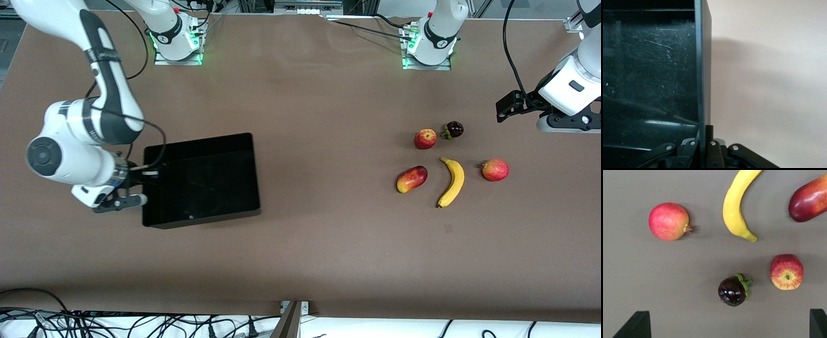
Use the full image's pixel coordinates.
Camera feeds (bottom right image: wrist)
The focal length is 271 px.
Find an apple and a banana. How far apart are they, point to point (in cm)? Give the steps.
Apple: at (786, 271), depth ≈ 52.4 cm
Banana: at (742, 193), depth ≈ 53.2 cm
Gap across the image ≈ 17.5 cm
Depth gap = 53.2 - 52.4 = 0.8 cm
Straight-line distance = sqrt(gap across the image^2 + depth gap^2) = sqrt(17.5^2 + 0.8^2) = 17.5 cm
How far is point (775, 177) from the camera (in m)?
0.55
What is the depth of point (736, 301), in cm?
54.7
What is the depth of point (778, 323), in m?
0.61
